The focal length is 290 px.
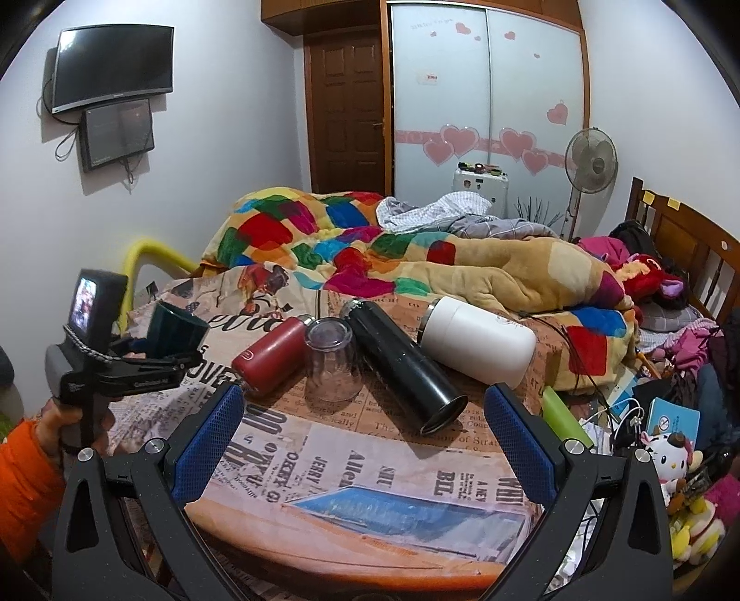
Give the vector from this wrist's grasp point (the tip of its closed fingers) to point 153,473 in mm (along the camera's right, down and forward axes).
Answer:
(-58, 10, -76)

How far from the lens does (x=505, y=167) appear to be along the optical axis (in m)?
1.705

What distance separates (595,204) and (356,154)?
2.157m

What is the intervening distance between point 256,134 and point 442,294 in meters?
2.053

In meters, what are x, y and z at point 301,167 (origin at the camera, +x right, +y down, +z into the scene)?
(-0.617, -1.451, 2.702)

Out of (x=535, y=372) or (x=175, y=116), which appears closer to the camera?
(x=535, y=372)

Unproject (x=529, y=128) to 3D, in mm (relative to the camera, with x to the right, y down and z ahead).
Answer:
(1201, -1260, 1479)

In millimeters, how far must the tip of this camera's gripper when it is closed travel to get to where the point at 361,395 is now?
219

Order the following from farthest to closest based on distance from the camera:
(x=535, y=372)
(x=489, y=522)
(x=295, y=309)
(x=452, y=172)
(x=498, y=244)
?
(x=452, y=172) → (x=498, y=244) → (x=295, y=309) → (x=535, y=372) → (x=489, y=522)

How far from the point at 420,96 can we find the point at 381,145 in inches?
32.82

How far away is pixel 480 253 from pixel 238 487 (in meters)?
0.715

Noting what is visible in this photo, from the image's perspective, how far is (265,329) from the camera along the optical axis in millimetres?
446

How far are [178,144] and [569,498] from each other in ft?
5.986

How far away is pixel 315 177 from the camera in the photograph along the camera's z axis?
275.5cm

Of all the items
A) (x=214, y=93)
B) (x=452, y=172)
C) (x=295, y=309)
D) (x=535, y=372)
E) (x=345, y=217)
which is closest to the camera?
(x=535, y=372)

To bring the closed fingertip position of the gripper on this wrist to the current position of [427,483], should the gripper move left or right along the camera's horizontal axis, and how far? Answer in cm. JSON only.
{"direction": "right", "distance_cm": 6.5}

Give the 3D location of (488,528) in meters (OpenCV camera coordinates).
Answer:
(0.121, 0.211, 0.190)

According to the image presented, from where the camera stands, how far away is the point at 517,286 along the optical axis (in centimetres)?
60.1

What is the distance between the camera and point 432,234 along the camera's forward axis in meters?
0.812

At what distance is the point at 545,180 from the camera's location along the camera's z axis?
164.1 cm

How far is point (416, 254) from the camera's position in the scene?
79.3cm

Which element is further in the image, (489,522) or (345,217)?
(345,217)

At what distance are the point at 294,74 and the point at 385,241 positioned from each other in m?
2.544

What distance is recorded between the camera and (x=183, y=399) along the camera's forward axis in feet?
1.096

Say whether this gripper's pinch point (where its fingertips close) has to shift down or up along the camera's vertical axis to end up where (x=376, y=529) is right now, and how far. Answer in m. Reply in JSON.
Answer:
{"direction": "down", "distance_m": 0.171}

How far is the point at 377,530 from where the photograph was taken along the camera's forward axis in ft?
0.672

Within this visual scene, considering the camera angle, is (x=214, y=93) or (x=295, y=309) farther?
(x=214, y=93)
